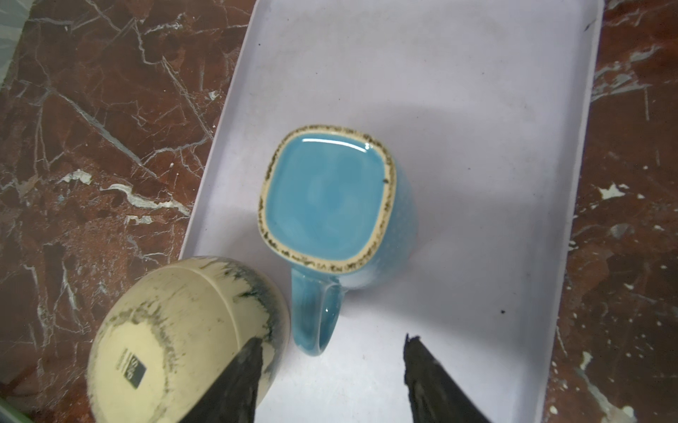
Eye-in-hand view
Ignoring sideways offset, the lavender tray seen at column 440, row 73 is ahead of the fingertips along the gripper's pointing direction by 151 millimetres.
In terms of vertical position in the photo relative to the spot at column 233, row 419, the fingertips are further up.
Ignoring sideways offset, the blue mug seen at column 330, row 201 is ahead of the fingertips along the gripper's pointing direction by 18 millimetres.
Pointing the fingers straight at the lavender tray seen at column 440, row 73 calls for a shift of 89 millimetres right and 95 millimetres up.
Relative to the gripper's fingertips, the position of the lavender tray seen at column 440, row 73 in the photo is higher.
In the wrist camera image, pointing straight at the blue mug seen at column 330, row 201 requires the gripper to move up.
